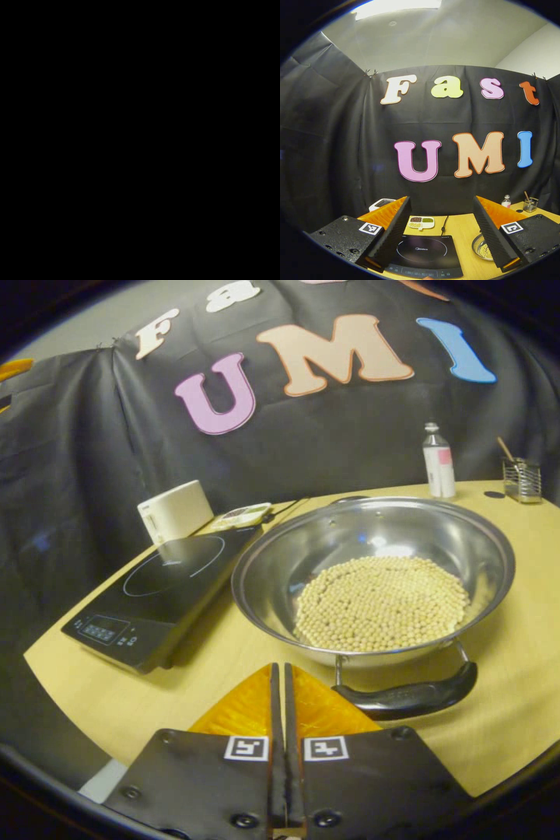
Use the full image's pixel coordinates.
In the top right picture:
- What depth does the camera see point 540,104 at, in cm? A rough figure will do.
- It's roughly 57 cm from the lens.
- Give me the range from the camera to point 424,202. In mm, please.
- Roughly 712 mm from the viewpoint.
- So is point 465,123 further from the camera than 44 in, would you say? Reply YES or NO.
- NO
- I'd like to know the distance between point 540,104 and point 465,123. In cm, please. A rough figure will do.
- Roughly 69 cm.
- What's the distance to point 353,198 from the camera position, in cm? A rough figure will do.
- 69 cm, roughly.
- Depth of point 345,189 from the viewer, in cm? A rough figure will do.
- Depth: 65 cm.
